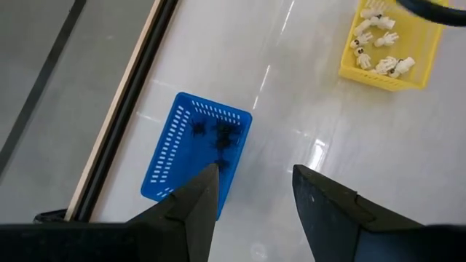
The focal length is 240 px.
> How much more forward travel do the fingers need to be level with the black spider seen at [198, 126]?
26.2 centimetres
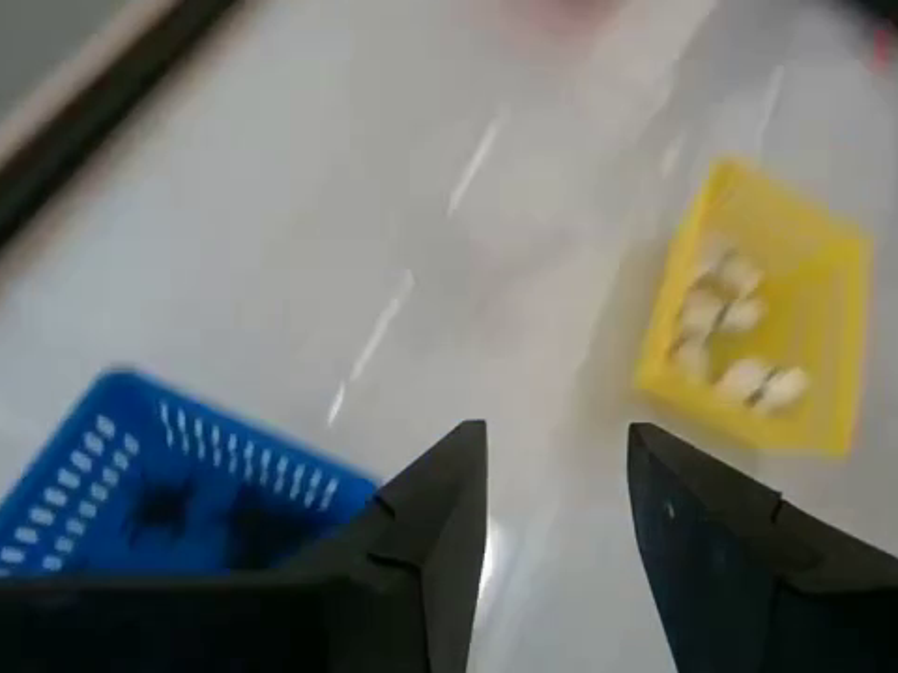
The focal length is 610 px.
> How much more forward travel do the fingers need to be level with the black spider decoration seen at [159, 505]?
11.6 centimetres
